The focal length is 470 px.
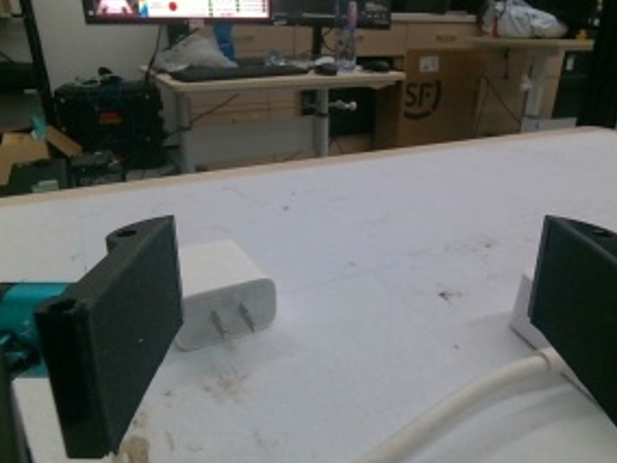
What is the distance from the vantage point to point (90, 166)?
5.253 feet

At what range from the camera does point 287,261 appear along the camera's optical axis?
289mm

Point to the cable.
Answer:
[442, 411]

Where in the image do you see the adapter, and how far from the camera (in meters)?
[224, 296], 0.206 meters

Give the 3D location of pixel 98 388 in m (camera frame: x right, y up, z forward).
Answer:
(-0.031, -0.023, 0.070)

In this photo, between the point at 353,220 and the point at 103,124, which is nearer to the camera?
the point at 353,220

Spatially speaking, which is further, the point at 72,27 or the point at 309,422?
the point at 72,27

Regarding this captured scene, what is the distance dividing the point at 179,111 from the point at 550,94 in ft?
6.152

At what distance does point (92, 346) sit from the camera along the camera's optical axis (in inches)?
2.69

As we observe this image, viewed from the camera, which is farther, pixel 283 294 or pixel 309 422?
pixel 283 294

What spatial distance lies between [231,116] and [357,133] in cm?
92.4

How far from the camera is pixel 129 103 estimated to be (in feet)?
8.466

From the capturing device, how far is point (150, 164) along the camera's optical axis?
2.737m

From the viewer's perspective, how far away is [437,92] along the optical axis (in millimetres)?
2654

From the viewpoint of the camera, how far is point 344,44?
181.7cm

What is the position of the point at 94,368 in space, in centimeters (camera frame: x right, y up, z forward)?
(-3.1, -2.0, 6.9)

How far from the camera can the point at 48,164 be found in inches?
63.04

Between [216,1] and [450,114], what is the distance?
1.593 metres

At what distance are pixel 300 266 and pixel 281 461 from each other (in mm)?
138
